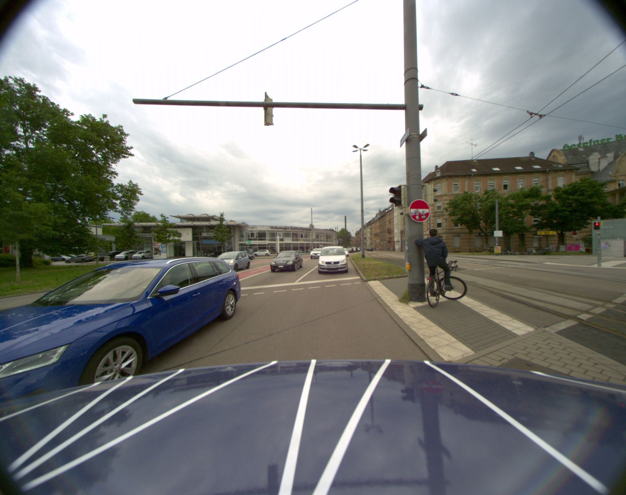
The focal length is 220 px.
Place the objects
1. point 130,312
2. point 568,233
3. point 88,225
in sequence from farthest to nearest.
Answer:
1. point 568,233
2. point 88,225
3. point 130,312

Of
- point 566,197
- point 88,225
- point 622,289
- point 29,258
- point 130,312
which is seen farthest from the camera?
point 566,197

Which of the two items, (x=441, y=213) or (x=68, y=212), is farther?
(x=441, y=213)

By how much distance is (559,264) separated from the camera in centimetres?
1773

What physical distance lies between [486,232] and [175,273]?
45348 millimetres

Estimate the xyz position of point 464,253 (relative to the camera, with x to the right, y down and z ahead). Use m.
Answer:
(24.88, 0.56, 36.41)

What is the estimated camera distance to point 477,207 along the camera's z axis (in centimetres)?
3572

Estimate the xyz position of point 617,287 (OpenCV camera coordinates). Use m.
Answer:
(11.06, 1.38, 8.02)

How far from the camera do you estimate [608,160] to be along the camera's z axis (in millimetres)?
52018

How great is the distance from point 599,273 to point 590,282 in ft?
14.6

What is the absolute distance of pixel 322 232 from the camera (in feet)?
225

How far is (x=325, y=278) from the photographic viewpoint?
11583mm

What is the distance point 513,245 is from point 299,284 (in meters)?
51.0

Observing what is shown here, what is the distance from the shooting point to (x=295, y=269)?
48.4 feet

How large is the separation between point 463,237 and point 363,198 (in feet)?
92.0

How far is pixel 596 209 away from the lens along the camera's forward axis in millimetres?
32946

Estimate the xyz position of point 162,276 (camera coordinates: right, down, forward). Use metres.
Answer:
(-2.37, 0.42, 3.43)

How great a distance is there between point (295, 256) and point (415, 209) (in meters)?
11.1

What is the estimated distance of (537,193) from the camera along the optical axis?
3423 cm

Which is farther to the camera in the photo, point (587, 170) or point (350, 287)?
point (587, 170)

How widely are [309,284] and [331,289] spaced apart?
1.82 m

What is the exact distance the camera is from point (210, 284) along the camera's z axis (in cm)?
481

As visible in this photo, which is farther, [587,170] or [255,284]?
[587,170]
